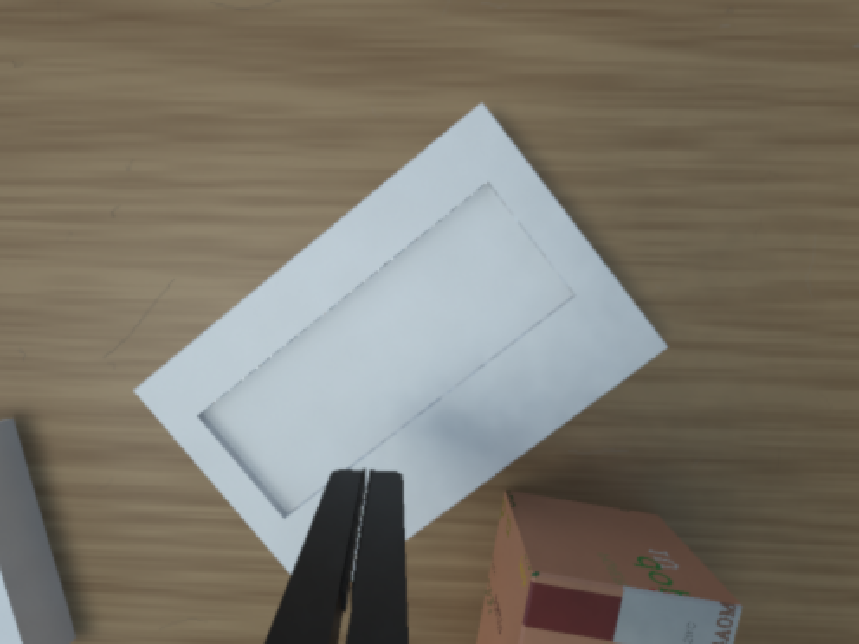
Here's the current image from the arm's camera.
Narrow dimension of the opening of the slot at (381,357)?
4.5 cm
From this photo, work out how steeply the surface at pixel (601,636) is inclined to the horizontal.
0 deg
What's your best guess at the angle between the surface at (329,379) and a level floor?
0 deg
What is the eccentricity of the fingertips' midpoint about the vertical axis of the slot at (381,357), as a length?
2.2 cm
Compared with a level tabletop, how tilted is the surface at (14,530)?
90 deg
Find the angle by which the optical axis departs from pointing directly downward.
6 deg
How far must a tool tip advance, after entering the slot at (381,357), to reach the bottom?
0.4 cm
